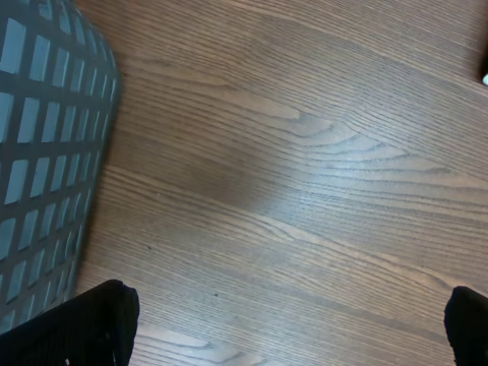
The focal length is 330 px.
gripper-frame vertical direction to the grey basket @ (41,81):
up
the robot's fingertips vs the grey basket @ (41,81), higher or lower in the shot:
lower
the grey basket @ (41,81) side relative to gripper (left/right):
left
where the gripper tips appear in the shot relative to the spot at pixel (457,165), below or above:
below
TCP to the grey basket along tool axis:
12.3 cm
